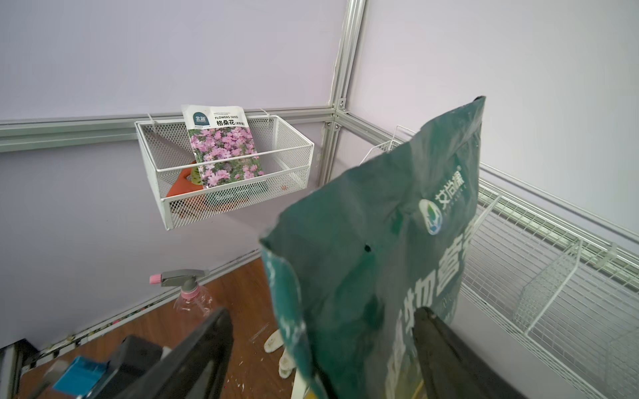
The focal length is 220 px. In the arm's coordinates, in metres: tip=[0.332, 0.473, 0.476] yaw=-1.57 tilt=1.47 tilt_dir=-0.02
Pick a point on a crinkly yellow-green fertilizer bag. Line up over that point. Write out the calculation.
Crinkly yellow-green fertilizer bag: at (364, 248)
Where the gripper would land: (322, 321)
Error right in the picture ≈ 0.010 m
Error up in the picture ≈ 0.007 m
Picture right, in the arm's axes = (cos(yaw), sin(yaw)) = (cos(-1.57), sin(-1.57)) = (0.001, -1.000)
Picture up, in the arm's axes = (-sin(yaw), cos(yaw)) = (1.000, 0.001)
Move = error right × picture right + error up × picture up = 0.010 × (0.001, -1.000) + 0.007 × (1.000, 0.001) = (0.007, -0.010) m
Target = tip + move = (0.332, 0.473) + (0.007, -0.010) = (0.339, 0.463) m
Distance to move = √(0.007² + (-0.010)²) = 0.012 m
Lined up to begin with (within 0.02 m)? 0.012 < 0.02, so yes
